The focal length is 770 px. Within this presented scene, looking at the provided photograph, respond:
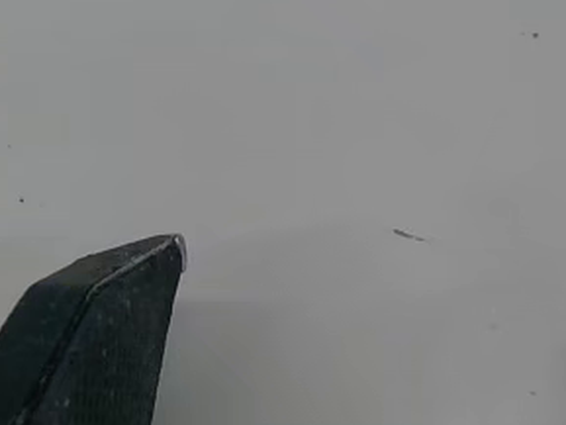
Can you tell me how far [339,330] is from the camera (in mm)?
134

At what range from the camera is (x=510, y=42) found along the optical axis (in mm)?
214

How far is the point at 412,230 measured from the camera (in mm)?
154

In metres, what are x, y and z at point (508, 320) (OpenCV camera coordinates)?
(0.043, 0.021, 0.142)

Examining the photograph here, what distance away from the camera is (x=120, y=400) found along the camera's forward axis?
8.3 cm

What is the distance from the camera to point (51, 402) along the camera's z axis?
0.068 metres

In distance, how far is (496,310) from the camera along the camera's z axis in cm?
14.3

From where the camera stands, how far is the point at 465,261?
15.0 cm

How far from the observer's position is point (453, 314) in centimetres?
14.2

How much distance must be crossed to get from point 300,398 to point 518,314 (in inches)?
1.86

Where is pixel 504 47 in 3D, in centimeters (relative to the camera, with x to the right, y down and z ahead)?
(6.2, -4.7, 21.0)

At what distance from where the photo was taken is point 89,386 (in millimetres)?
75

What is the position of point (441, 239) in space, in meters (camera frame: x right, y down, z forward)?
(0.032, 0.006, 0.153)
